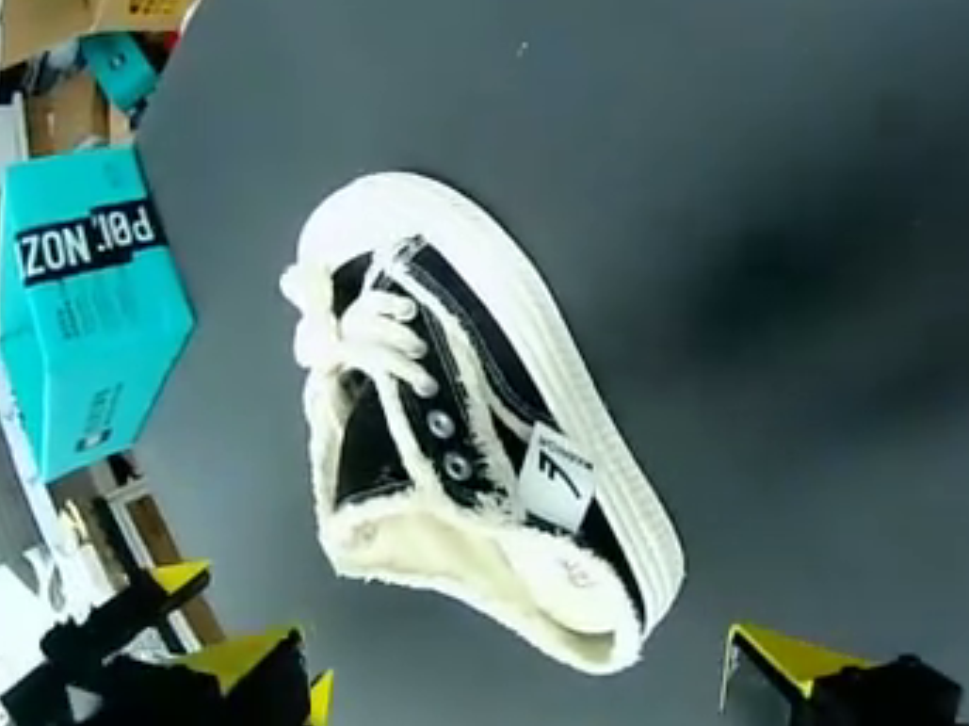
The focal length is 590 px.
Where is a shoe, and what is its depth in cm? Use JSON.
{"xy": [476, 433], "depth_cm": 23.0}
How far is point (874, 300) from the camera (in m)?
0.186
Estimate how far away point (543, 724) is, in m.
0.371
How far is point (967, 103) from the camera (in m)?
0.140
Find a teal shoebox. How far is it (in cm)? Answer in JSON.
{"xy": [94, 331], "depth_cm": 39.7}
